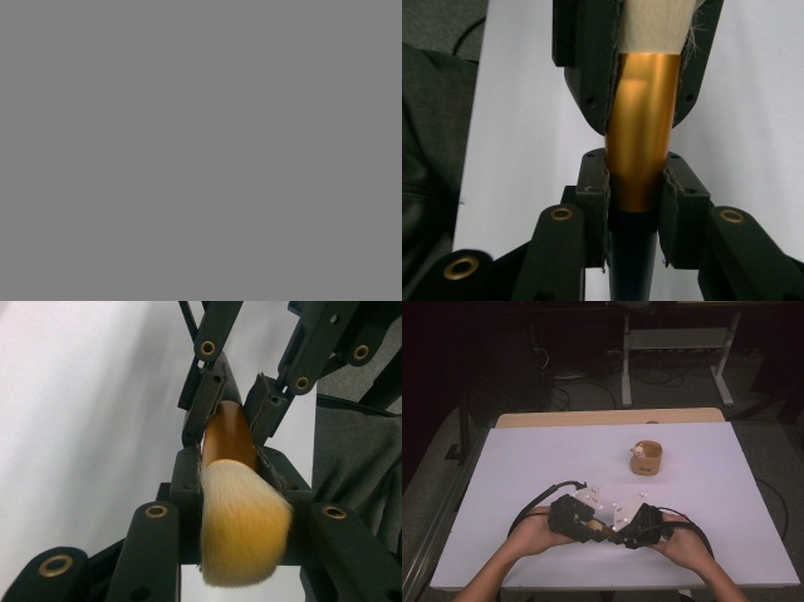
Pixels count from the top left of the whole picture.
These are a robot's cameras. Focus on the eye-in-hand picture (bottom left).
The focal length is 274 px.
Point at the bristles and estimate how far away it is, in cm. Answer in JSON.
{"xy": [242, 532], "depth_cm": 6.6}
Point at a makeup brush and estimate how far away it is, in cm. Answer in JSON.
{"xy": [240, 508], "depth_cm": 6.8}
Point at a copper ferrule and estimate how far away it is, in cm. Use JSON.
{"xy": [227, 436], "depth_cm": 9.4}
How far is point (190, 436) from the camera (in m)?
0.108
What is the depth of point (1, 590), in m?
0.165
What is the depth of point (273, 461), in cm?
9.2
